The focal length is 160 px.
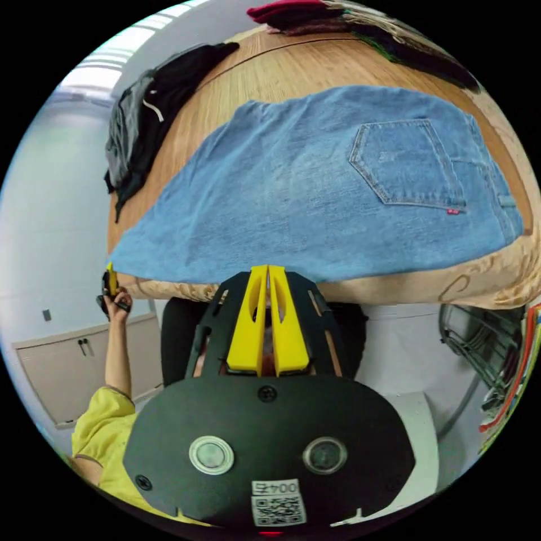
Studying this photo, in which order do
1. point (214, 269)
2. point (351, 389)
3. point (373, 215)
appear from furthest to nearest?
1. point (214, 269)
2. point (373, 215)
3. point (351, 389)

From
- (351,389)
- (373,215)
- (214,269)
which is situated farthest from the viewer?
(214,269)

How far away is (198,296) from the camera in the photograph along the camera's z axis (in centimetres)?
34.5

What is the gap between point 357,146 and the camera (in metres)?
0.141

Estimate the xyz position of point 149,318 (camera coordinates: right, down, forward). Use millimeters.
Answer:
(-1670, 606, 1781)

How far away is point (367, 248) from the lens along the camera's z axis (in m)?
0.152

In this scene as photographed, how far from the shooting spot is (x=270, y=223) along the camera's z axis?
0.691ft

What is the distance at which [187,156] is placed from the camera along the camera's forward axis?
0.292 m

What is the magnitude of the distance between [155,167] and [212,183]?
15.51 inches

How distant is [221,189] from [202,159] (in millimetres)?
104

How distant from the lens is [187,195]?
0.936 feet

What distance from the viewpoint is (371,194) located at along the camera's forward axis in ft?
0.466

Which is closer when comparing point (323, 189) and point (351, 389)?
point (351, 389)

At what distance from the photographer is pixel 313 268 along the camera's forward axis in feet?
0.622

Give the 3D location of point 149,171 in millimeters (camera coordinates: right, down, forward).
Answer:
(-449, -391, 413)

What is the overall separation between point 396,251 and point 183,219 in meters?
0.364

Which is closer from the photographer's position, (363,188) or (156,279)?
(363,188)

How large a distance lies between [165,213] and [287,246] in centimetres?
33.7

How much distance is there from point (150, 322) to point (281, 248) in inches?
95.26

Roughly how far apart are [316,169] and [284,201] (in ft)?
0.193

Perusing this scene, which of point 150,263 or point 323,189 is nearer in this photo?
point 323,189

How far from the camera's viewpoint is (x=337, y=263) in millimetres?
174

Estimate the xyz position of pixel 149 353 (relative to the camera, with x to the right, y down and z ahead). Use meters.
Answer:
(-1.715, 1.127, 1.718)
